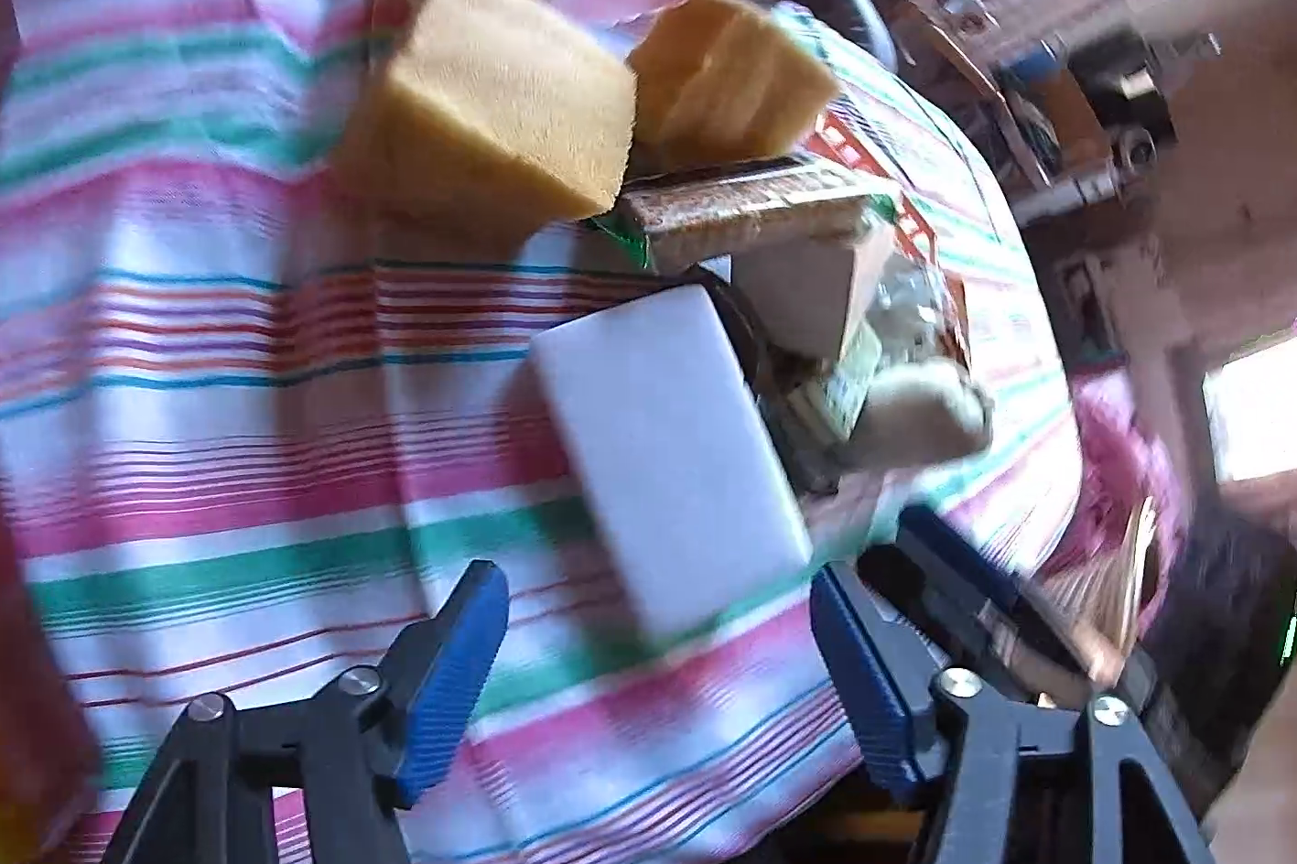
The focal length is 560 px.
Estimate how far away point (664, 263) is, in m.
0.172
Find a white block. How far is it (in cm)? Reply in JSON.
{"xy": [670, 448], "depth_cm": 16.6}
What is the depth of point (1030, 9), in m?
0.942
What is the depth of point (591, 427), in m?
0.161
